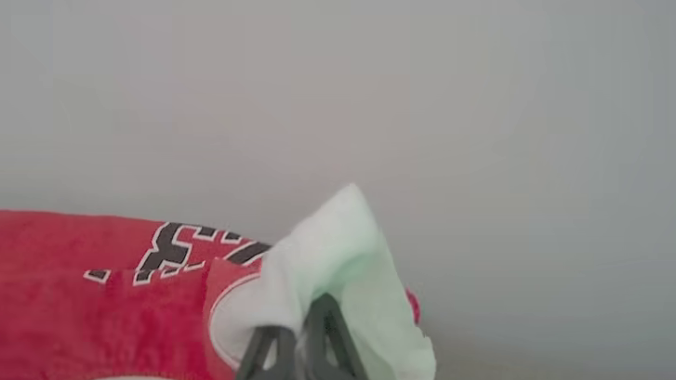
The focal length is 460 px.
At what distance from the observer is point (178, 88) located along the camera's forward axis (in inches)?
13.59

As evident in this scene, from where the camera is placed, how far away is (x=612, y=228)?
0.357 m

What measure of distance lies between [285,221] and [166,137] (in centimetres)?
12.2

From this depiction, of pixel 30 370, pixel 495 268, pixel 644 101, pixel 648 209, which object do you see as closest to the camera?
pixel 30 370

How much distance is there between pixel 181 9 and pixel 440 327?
0.353 metres

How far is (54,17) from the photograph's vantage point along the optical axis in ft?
1.067

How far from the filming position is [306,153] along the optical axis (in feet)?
1.185

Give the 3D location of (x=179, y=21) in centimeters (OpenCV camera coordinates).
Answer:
(-10.8, -11.4, 31.6)

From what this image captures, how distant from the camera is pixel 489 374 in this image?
0.292 meters

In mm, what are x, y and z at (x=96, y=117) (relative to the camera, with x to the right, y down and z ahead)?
(-201, -61, 372)

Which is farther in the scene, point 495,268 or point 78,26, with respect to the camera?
point 495,268

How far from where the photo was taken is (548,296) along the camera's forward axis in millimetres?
405

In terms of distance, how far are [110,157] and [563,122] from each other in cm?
35.4

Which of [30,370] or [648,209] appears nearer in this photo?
[30,370]

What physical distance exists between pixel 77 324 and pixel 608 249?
37.6 cm

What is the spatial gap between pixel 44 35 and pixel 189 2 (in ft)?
0.412

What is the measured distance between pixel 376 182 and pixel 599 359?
27.5 cm

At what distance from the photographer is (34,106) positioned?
376 mm

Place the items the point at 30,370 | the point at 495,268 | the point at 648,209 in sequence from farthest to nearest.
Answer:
the point at 495,268 > the point at 648,209 > the point at 30,370

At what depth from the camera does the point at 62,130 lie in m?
0.386

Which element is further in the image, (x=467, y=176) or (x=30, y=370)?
(x=467, y=176)

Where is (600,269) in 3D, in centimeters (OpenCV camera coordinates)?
(20.5, 6.4, 38.0)

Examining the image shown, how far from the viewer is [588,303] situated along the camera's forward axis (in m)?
0.401
